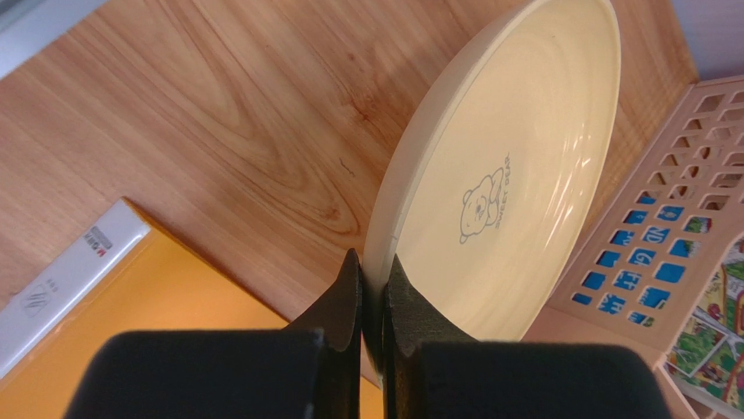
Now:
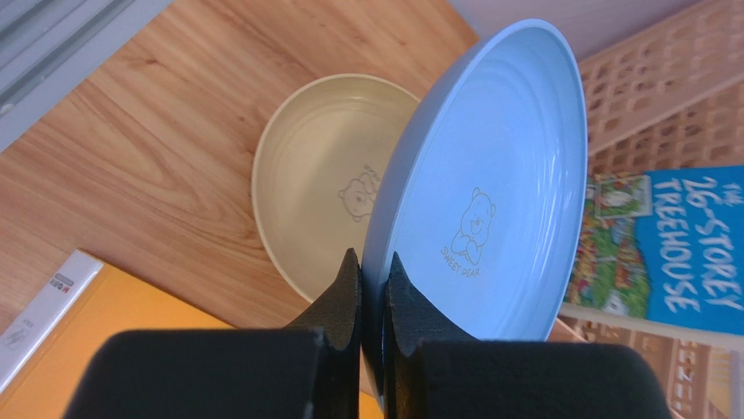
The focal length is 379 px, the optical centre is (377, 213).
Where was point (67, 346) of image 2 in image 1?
[96, 321]
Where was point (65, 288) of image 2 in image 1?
[101, 251]
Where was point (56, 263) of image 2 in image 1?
[94, 212]
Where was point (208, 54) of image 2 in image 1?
out of view
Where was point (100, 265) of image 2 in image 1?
[146, 228]
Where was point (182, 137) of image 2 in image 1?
[273, 69]
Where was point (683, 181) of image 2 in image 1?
out of view
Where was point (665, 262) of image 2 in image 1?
out of view
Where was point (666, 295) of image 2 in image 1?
out of view
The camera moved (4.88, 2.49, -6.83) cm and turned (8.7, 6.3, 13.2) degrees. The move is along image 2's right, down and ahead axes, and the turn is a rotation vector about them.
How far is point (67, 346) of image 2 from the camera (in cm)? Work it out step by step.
Match in image 1: (96, 321)
Lens distortion: small
With the camera's turn undone = (96, 321) rotated by (-8.7, -6.3, -13.2) degrees = (47, 480)
Parallax in y = 480 - 346 = 134 px
Pixels from centre = 480 - 213 = 267 px
Depth = (focal length * move down - pixels from centre * move ahead) / parallax = (379 * 2.49 - 267 * (-6.83)) / 134 = (943.71 - (-1823.61)) / 134 = 2767.32 / 134 = 20.7 cm
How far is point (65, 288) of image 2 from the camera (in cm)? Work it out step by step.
Match in image 1: (101, 251)
Lens distortion: small
With the camera's turn undone = (101, 251) rotated by (-8.7, -6.3, -13.2) degrees = (43, 394)
Parallax in y = 394 - 288 = 106 px
Pixels from centre = 394 - 213 = 181 px
Depth = (focal length * move down - pixels from centre * move ahead) / parallax = (379 * 2.49 - 181 * (-6.83)) / 106 = (943.71 - (-1236.23)) / 106 = 2179.94 / 106 = 20.6 cm
